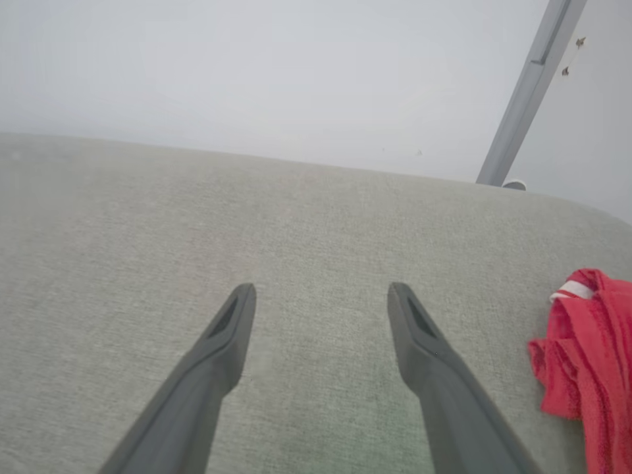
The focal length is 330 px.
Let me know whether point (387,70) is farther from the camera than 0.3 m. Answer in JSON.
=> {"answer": true}
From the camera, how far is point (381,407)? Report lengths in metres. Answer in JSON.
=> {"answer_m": 0.172}
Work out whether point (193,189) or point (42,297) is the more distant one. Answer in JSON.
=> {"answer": "point (193,189)"}
